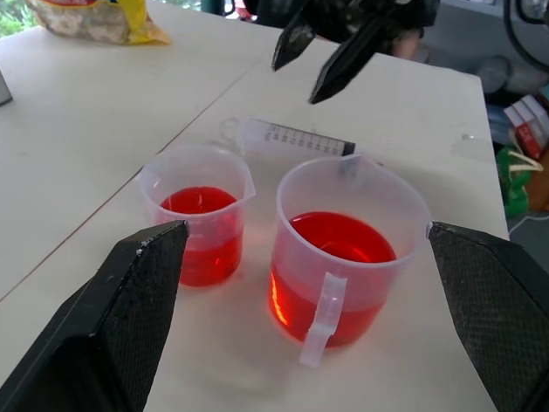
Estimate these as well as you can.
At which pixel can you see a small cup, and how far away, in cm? (197,222), 21.6 cm
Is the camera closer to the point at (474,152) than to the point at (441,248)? No
